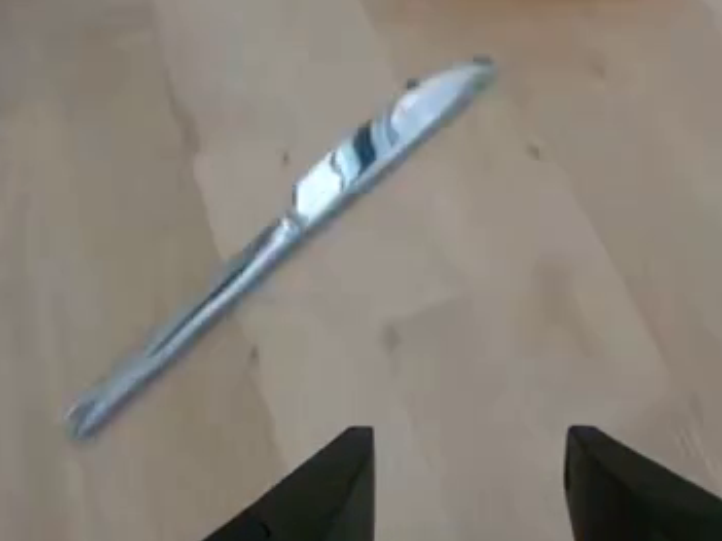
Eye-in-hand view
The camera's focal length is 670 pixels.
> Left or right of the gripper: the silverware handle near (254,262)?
left
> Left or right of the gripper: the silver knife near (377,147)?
left
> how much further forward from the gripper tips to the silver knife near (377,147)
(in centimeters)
19.1 centimeters
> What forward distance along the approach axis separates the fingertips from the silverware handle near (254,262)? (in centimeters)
15.7 centimeters
